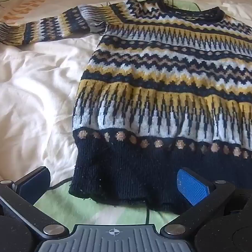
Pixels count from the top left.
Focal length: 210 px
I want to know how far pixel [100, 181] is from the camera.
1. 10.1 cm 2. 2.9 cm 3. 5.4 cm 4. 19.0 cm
4. 19.0 cm
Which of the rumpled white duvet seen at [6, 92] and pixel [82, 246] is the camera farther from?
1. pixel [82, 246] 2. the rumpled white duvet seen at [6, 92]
2. the rumpled white duvet seen at [6, 92]
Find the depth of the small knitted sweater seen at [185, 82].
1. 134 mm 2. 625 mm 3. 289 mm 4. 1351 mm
3. 289 mm
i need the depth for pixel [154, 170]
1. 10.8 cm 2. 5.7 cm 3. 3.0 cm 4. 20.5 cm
4. 20.5 cm
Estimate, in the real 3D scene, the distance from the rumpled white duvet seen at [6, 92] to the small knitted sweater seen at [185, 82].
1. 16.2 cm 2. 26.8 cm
2. 26.8 cm
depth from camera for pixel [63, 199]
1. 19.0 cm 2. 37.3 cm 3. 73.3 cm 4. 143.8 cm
1. 19.0 cm
